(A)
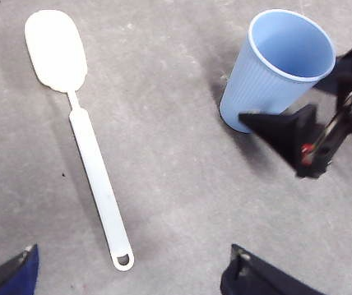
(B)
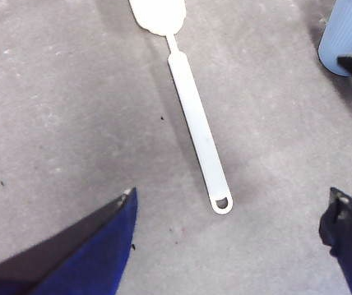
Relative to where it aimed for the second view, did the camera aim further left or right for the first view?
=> right
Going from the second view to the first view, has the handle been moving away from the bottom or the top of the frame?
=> the top
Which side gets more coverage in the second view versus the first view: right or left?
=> left
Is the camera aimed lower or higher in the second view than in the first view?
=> lower
